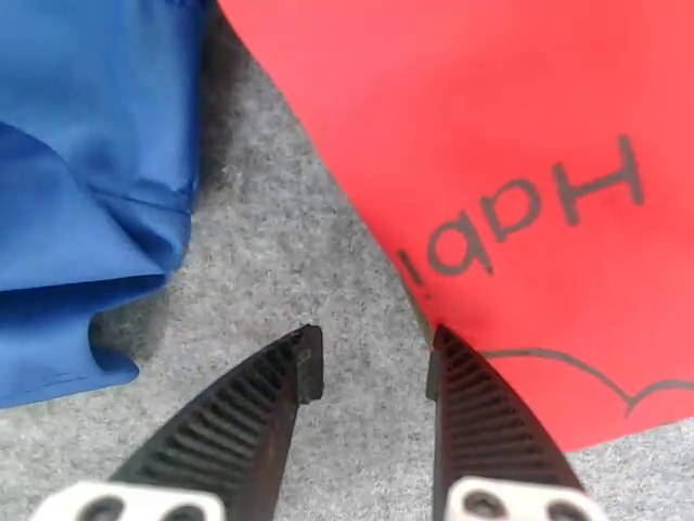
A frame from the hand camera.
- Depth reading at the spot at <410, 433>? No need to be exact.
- 8 inches
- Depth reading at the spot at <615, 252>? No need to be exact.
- 5 inches
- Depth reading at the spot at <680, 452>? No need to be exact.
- 8 inches
